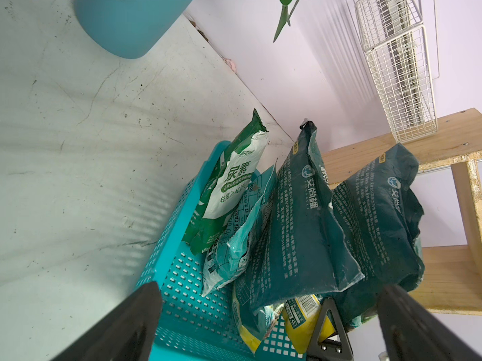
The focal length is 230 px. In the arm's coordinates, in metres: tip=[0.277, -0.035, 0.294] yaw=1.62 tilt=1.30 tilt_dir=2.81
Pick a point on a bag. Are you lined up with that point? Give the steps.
Bag: at (229, 180)
Spot straight below the gripper: (56, 328)
Gap right in the image ≈ 0.069 m
Gap up in the image ≈ 0.140 m
Image right, in the arm's axes = (cos(yaw), sin(yaw)) = (cos(1.62), sin(1.62)) = (-0.049, 0.999)
Image up, in the arm's axes = (-sin(yaw), cos(yaw)) = (-0.999, -0.049)
Move = gap right · image right + gap up · image up = 0.069 · (-0.049, 0.999) + 0.140 · (-0.999, -0.049) = (-0.143, 0.062) m
New position = tip + move = (0.277, -0.035) + (-0.143, 0.062) = (0.134, 0.027) m
Distance to move = √((-0.143)² + 0.062²) = 0.156 m
Lined up (within 0.02 m)? 0.156 ≥ 0.02, so no
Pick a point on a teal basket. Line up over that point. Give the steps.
Teal basket: at (191, 319)
Spot straight below the gripper: (56, 328)
Gap right in the image ≈ 0.160 m
Gap up in the image ≈ 0.018 m
Image right, in the arm's axes = (cos(yaw), sin(yaw)) = (cos(1.62), sin(1.62)) = (-0.049, 0.999)
Image up, in the arm's axes = (-sin(yaw), cos(yaw)) = (-0.999, -0.049)
Move = gap right · image right + gap up · image up = 0.160 · (-0.049, 0.999) + 0.018 · (-0.999, -0.049) = (-0.026, 0.159) m
New position = tip + move = (0.277, -0.035) + (-0.026, 0.159) = (0.251, 0.124) m
Distance to move = √((-0.026)² + 0.159²) = 0.161 m
Lined up already (within 0.02 m)? 0.161 ≥ 0.02, so no
